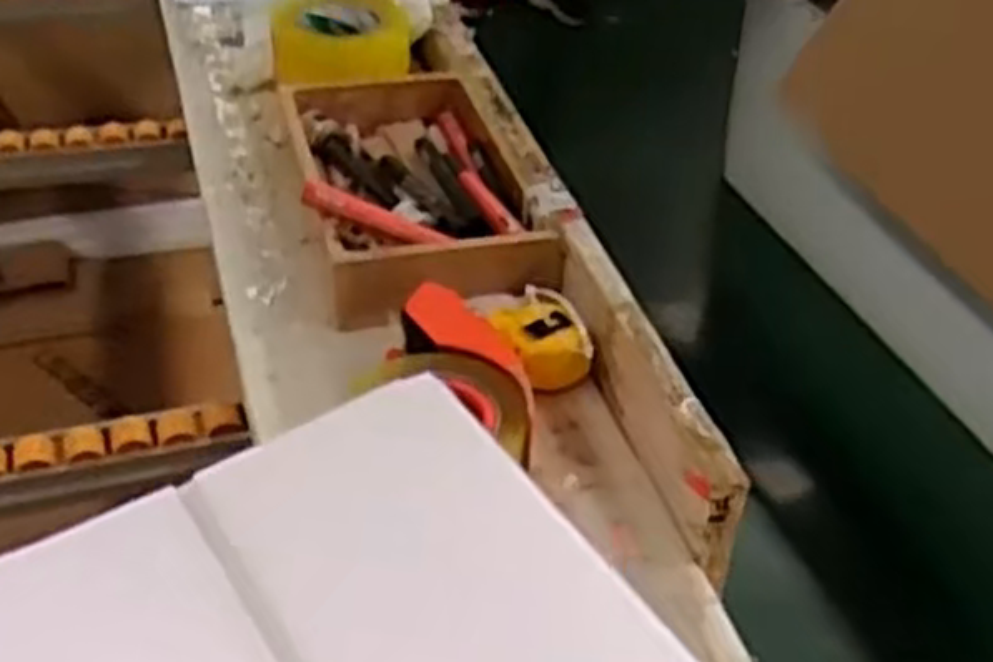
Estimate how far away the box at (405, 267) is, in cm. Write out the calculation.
Edges: (326, 85), (377, 326)
True size ≈ 19.8 cm
Size in pixels = √((377 − 326)² + (326 − 85)²) = 246 px
Focal length ≈ 1210 px
Distance = focal length × true size / size in pixels = 1210 × 19.8 / 246 = 97.4 cm
